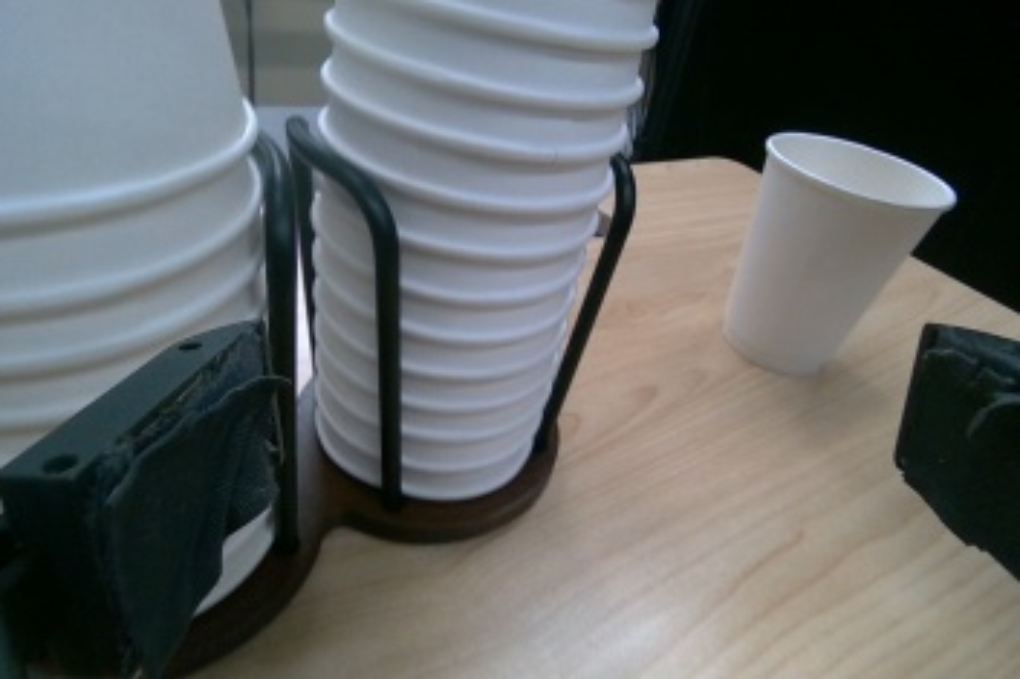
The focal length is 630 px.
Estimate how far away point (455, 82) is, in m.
0.139
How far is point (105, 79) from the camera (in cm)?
10.1
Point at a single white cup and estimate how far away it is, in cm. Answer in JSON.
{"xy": [827, 252], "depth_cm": 29.5}
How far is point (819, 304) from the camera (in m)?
0.314
